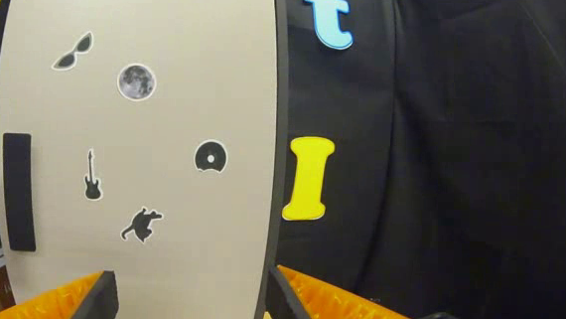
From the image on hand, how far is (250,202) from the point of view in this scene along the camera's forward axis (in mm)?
437

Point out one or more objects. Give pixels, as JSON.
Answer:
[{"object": "door", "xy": [144, 162]}]

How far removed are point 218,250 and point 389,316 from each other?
0.341 meters

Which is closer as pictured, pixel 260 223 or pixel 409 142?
pixel 260 223

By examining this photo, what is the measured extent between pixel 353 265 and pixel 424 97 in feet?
2.688

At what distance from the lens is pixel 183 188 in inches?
14.11

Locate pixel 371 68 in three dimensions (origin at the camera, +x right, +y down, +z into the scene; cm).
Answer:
(36.5, -38.3, 117.2)

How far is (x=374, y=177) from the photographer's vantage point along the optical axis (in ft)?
4.144

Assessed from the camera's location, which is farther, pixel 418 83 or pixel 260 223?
pixel 418 83

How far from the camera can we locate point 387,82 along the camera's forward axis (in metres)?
1.212

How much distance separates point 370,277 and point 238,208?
3.733 ft

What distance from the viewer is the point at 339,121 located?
3.793 ft

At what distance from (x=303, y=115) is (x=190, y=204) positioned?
2.579 ft

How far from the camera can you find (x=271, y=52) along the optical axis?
1.448 ft

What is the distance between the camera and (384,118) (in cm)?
123.4

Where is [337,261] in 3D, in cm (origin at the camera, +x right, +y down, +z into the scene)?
(25.1, 48.2, 128.4)

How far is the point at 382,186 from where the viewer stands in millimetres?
1287
